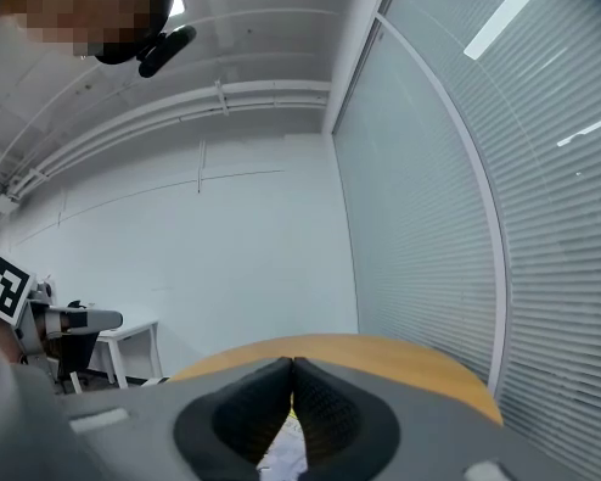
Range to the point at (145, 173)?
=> Somewhere near 1.78 metres.
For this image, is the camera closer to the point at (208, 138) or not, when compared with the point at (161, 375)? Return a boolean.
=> False
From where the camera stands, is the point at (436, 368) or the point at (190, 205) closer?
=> The point at (436, 368) sits closer.
